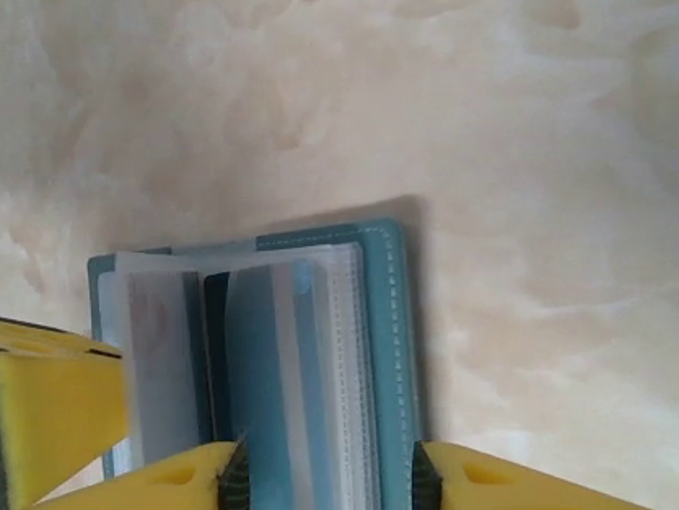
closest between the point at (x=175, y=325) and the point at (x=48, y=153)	point at (x=175, y=325)
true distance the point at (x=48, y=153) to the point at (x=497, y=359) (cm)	24.4
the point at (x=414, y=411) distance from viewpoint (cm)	15.7
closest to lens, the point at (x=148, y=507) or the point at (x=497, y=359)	point at (x=148, y=507)
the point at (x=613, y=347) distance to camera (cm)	13.4
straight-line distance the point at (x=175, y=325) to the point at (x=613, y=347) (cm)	12.1
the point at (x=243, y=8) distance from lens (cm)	20.7
